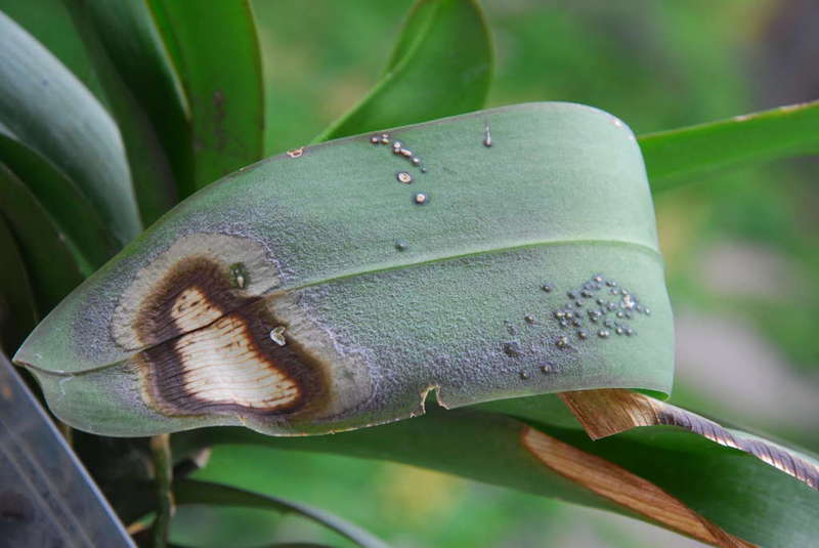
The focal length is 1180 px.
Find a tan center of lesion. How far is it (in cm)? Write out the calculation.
Location: (225, 357)
Edges: (172, 306), (279, 407)
Apparent size = sqrt((279 - 172)**2 + (407 - 306)**2) = 147 px
Physical size ~ 3.2 cm
Depth = focal length * physical size / apparent size = 1180 * 3.2 / 147 = 25.7 cm
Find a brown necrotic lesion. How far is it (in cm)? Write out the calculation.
Location: (219, 349)
Edges: (143, 300), (317, 409)
Apparent size = sqrt((317 - 143)**2 + (409 - 300)**2) = 205 px
Physical size ~ 4.5 cm
Depth = focal length * physical size / apparent size = 1180 * 4.5 / 205 = 25.9 cm
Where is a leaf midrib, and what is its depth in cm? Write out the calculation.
Location: (357, 275)
Edges: (19, 362), (654, 249)
Apparent size = sqrt((654 - 19)**2 + (362 - 249)**2) = 645 px
Physical size ~ 14.0 cm
Depth = focal length * physical size / apparent size = 1180 * 14.0 / 645 = 25.6 cm
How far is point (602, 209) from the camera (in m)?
0.275
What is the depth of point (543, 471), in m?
0.304
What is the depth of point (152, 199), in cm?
32.8
